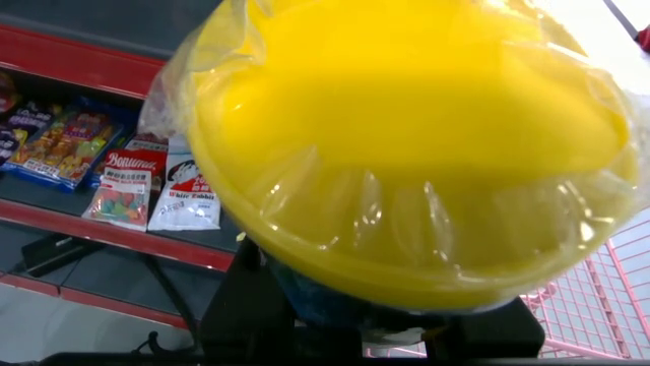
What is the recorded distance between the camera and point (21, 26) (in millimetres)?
323

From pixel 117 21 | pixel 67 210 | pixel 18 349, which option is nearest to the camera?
pixel 117 21

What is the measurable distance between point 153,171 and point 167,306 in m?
0.472

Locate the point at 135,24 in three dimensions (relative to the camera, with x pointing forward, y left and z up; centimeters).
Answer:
(34.6, 19.5, 16.5)

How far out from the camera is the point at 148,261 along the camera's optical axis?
101.4 centimetres

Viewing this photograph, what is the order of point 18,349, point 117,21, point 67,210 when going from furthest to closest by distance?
point 18,349
point 67,210
point 117,21

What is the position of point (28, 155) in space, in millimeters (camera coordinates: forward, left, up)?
(696, 614, 61)

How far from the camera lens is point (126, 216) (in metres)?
0.662

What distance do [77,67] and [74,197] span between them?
1.524ft

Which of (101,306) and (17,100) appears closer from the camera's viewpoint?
(17,100)

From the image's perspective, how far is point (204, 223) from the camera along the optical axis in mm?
667

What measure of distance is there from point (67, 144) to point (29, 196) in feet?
0.412

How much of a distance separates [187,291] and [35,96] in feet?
2.078

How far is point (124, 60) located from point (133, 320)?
92.9 centimetres

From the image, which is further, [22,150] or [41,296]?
[41,296]

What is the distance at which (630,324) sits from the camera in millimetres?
572

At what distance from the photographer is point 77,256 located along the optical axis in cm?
100.7

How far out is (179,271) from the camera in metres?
1.014

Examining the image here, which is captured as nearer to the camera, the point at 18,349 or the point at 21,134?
the point at 21,134

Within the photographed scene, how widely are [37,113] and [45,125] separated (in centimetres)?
6.0

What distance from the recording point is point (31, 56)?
1.080ft

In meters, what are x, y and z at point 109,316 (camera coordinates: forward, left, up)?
(0.989, 0.634, -0.393)

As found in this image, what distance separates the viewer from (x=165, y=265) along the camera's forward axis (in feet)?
3.343
